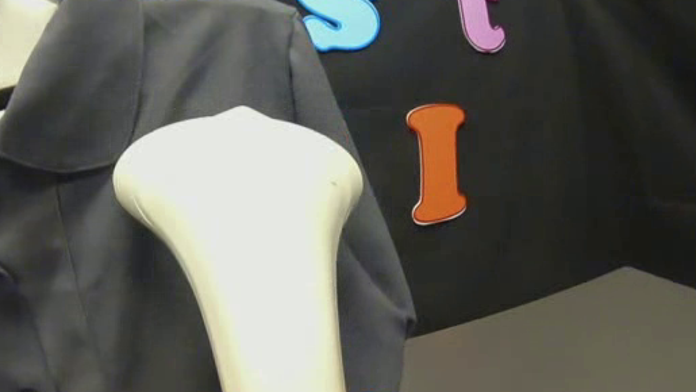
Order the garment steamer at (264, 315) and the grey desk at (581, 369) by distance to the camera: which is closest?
garment steamer

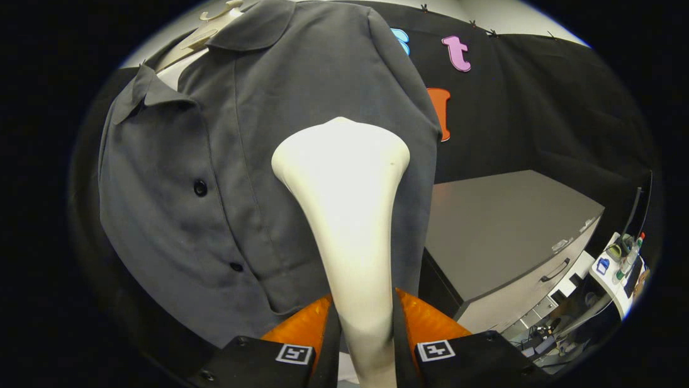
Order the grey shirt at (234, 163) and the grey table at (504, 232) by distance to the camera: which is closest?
grey shirt

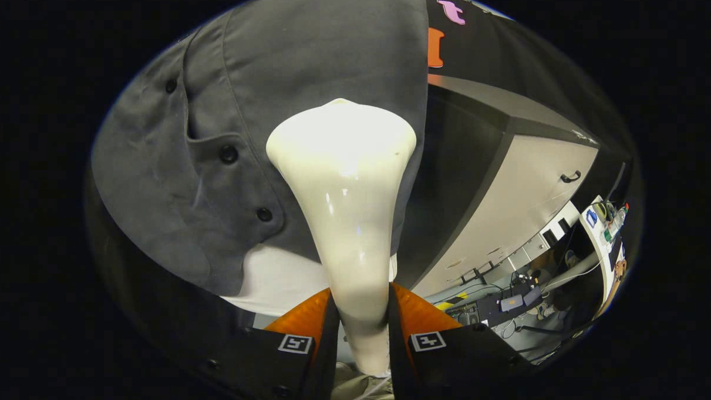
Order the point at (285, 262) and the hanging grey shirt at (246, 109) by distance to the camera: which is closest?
hanging grey shirt at (246, 109)

